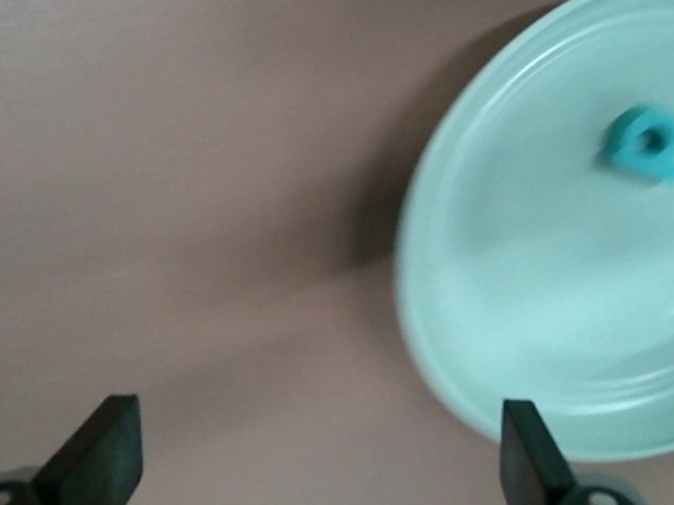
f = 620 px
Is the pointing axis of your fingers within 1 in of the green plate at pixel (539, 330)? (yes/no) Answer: no
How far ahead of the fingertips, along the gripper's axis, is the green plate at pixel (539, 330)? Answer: 8.9 cm
